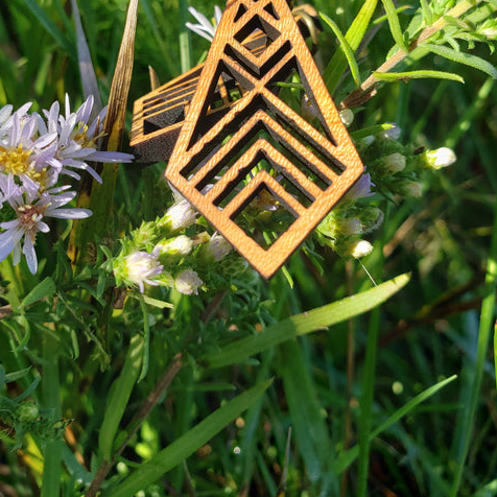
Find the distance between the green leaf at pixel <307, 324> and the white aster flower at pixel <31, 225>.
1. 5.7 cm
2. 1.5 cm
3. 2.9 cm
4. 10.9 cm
1
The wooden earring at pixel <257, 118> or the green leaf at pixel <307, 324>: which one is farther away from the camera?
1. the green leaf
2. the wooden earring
1
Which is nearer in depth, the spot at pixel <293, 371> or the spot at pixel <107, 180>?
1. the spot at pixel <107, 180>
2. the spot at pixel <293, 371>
1
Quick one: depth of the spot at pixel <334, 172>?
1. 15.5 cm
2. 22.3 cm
1
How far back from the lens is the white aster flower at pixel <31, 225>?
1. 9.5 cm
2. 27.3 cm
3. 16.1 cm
3
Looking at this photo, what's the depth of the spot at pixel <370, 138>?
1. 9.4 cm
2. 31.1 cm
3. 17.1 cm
3
